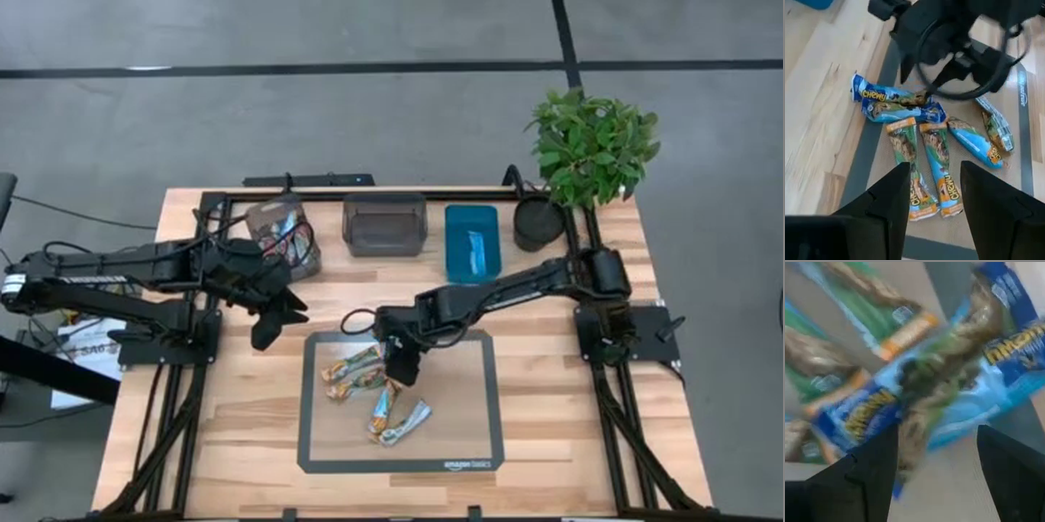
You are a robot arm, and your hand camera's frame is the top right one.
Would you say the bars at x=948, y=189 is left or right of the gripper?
Right.
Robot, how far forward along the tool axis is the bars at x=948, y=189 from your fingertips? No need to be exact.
17 cm.
